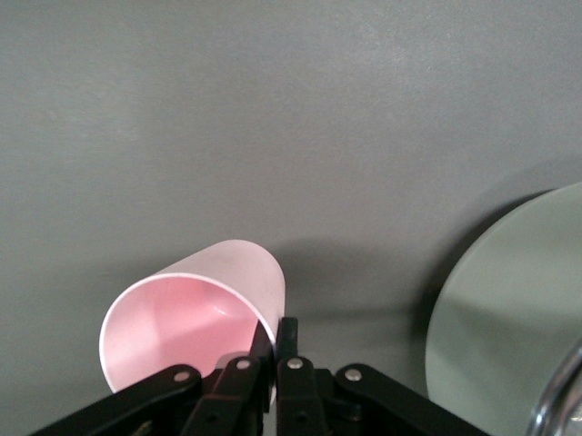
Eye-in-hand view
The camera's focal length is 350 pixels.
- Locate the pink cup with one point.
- (195,313)
